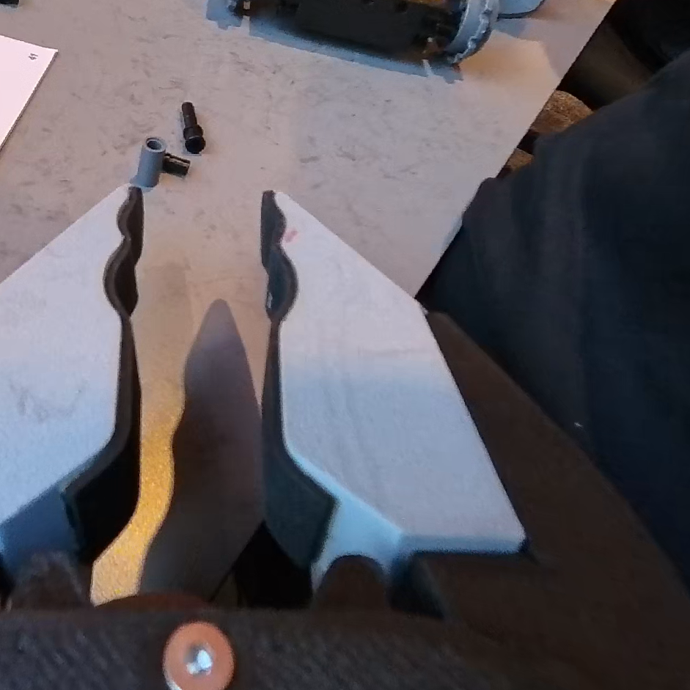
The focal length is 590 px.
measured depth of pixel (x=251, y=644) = 6 centimeters
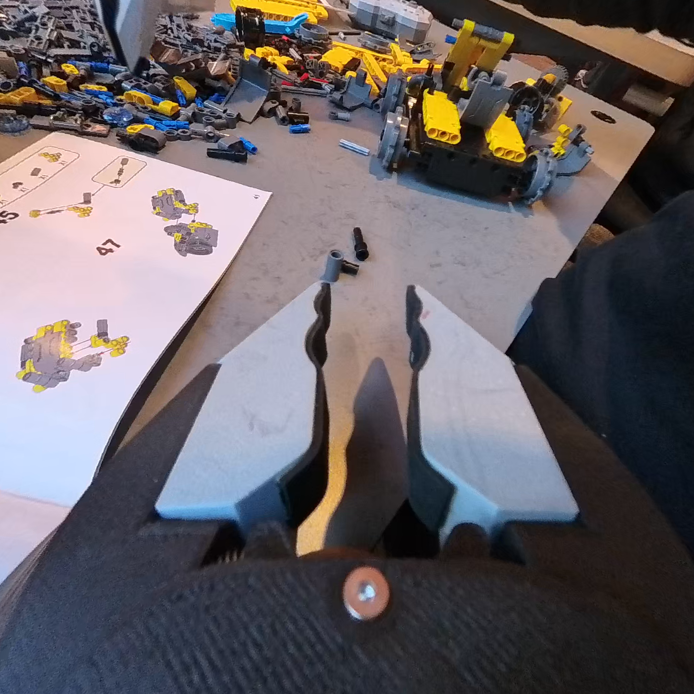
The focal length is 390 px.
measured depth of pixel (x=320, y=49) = 39 centimeters
